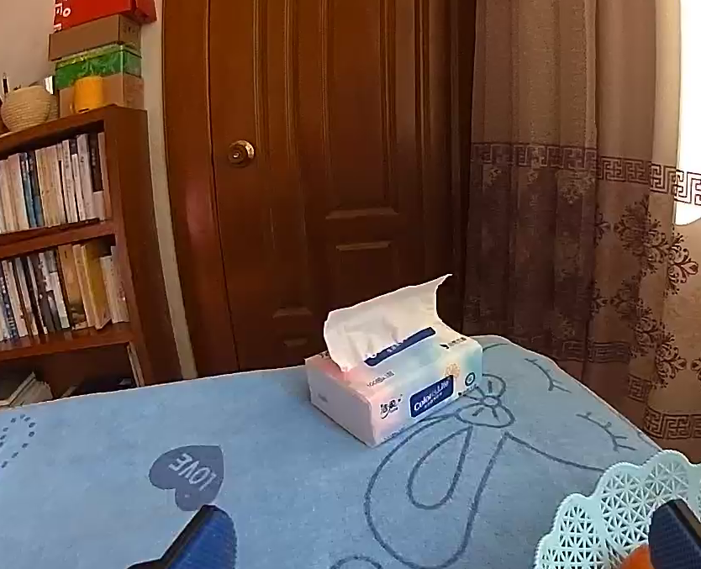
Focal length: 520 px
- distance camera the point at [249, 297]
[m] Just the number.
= 1.42
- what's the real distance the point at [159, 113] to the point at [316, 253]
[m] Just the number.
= 0.59
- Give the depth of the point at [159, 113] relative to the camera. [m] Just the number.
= 1.28
